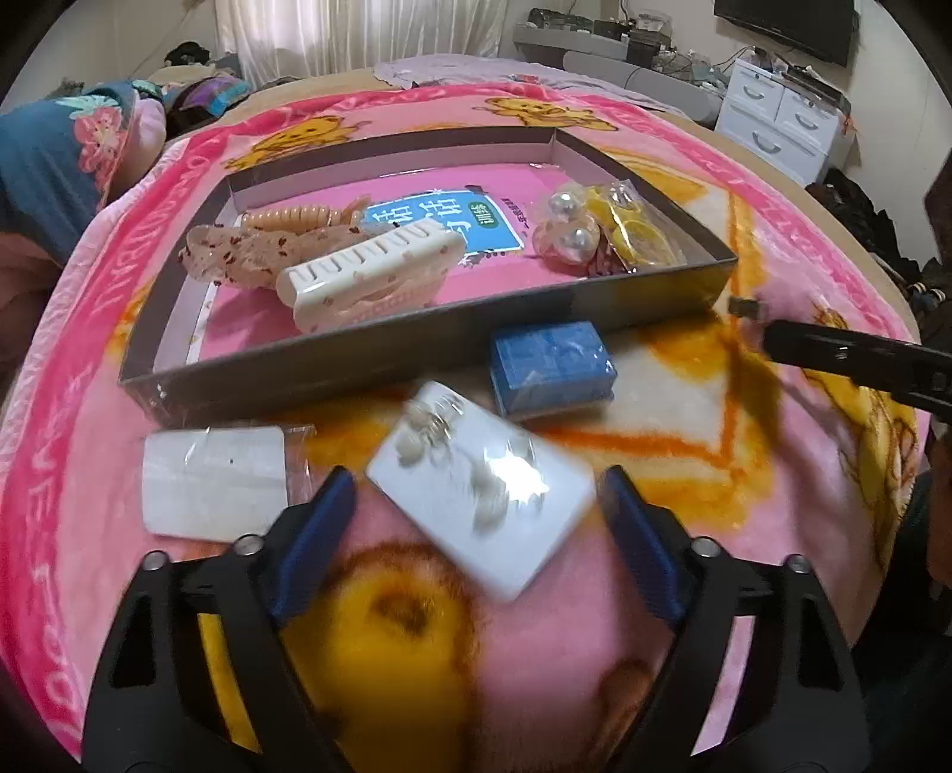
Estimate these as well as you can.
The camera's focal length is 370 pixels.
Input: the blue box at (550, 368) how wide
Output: 44 mm.
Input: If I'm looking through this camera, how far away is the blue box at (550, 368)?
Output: 122 mm.
